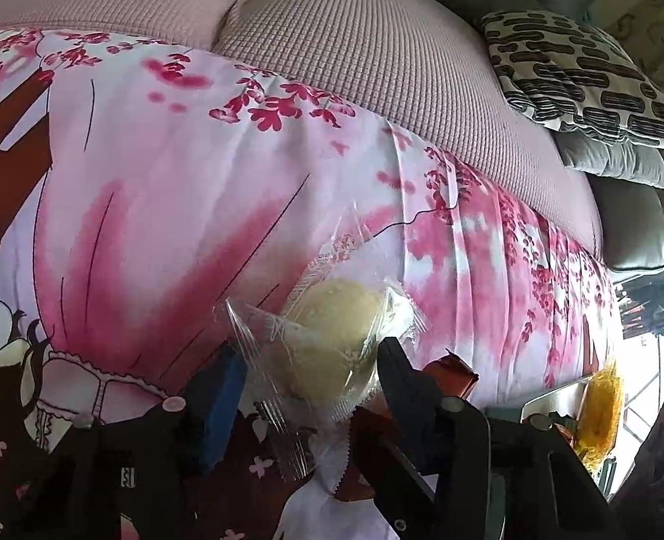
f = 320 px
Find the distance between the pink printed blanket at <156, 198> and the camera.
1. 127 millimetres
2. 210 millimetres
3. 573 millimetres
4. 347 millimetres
1
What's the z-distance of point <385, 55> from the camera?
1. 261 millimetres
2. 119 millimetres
1
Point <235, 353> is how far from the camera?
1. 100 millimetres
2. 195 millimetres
1
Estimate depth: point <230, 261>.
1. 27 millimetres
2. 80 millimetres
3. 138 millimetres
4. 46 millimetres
3
